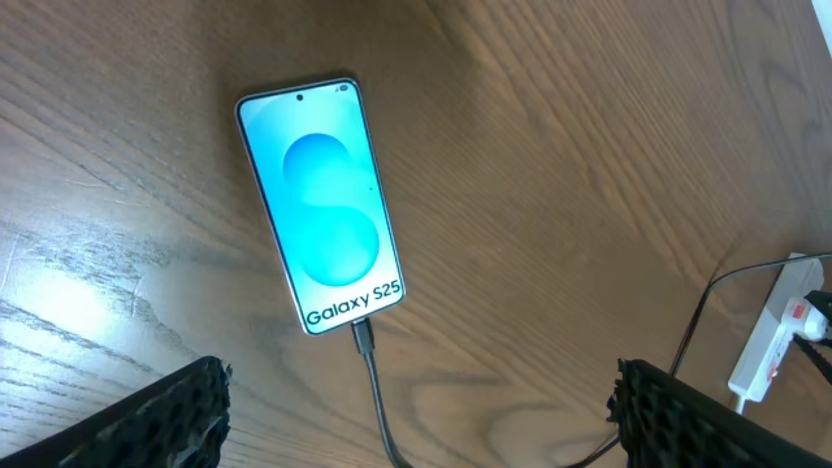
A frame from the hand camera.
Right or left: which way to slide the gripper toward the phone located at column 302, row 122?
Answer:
Left
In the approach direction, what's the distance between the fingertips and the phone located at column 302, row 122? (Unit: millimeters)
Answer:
167 millimeters
